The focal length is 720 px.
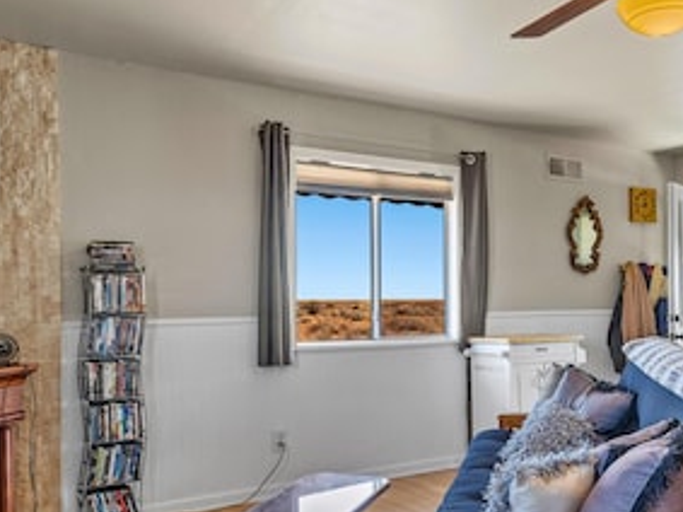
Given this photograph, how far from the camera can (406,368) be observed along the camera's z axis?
481 centimetres

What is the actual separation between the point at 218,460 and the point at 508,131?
3049 mm

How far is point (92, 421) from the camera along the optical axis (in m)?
3.79

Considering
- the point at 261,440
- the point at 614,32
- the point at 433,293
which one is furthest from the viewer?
the point at 433,293

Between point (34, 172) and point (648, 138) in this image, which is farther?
point (648, 138)

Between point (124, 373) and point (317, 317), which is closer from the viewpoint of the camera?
point (124, 373)

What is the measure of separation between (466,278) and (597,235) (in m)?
1.41

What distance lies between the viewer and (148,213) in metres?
4.20

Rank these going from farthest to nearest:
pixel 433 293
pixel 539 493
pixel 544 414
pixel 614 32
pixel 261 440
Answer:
1. pixel 433 293
2. pixel 261 440
3. pixel 614 32
4. pixel 544 414
5. pixel 539 493

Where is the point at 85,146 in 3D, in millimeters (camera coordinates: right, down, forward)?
(-1298, -561, 4077)

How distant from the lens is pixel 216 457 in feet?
13.9

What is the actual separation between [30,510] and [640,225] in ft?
15.8

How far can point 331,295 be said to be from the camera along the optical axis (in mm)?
4813

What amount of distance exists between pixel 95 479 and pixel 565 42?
10.5ft

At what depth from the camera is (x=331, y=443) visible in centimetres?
453

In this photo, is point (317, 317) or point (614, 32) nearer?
point (614, 32)

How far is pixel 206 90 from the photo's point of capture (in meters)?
4.37

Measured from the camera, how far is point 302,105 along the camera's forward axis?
458 centimetres

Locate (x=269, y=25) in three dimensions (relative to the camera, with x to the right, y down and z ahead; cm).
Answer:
(-31, -106, 352)

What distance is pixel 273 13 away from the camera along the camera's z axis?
3.38m

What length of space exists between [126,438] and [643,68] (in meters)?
3.37

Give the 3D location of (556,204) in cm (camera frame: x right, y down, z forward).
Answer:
(169, -40, 550)

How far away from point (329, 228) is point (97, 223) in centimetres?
144
